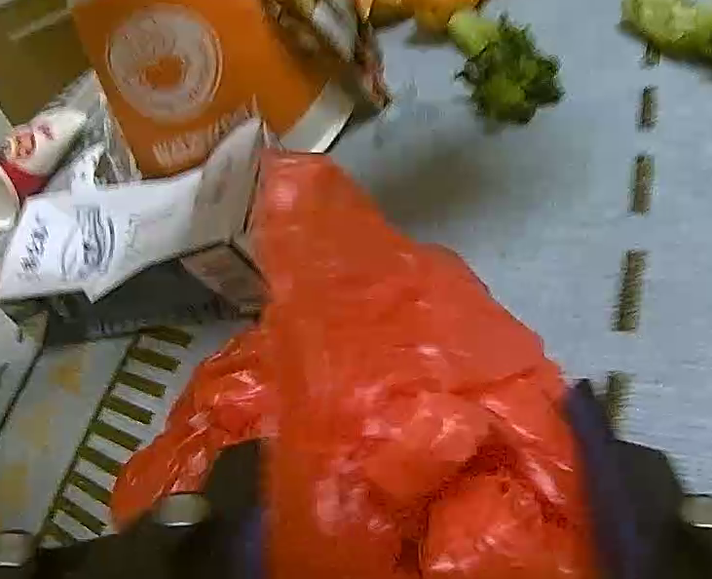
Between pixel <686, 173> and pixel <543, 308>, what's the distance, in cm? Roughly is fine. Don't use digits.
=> seven centimetres
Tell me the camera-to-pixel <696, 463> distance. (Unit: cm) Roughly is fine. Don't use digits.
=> twelve centimetres
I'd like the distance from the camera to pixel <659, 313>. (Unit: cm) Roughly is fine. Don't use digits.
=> fifteen centimetres
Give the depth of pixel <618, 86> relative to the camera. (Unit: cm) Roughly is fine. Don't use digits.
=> twenty-one centimetres
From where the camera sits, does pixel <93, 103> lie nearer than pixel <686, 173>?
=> nope
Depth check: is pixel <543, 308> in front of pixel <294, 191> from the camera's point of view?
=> nope
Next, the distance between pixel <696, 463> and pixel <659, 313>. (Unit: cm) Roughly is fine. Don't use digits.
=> four centimetres
